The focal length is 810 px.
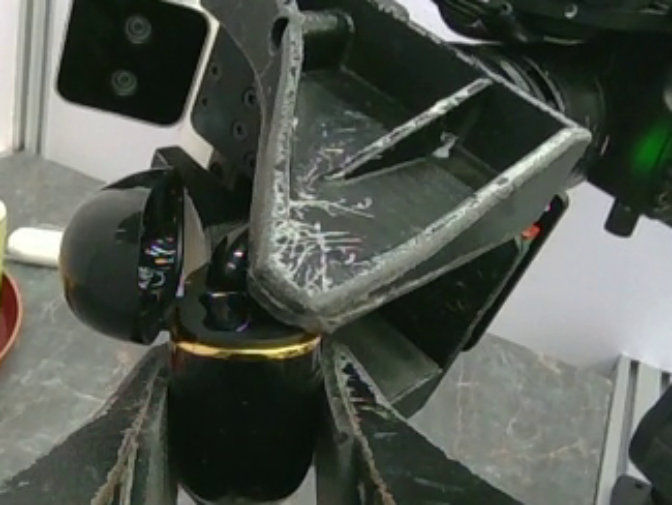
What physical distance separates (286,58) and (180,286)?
0.058 meters

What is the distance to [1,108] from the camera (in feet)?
3.081

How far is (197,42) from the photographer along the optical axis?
9.60 inches

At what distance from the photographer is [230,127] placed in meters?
0.217

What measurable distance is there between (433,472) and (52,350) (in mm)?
578

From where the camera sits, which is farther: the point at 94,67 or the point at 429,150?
the point at 94,67

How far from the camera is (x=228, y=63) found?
0.213 meters

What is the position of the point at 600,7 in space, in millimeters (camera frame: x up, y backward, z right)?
(70, -238, 75)

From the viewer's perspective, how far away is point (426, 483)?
3.50 inches

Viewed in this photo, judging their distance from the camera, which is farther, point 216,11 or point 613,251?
point 613,251

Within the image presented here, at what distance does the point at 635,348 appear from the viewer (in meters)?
0.820

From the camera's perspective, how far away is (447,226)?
0.137 m

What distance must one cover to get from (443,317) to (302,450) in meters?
0.078

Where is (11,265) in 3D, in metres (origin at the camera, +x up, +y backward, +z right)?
(-0.012, -0.715, -0.296)

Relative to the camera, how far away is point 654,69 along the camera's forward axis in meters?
0.270

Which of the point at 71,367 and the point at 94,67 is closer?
the point at 94,67

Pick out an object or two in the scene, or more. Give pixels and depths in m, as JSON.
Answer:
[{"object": "black charging case", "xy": [242, 431], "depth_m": 0.119}]
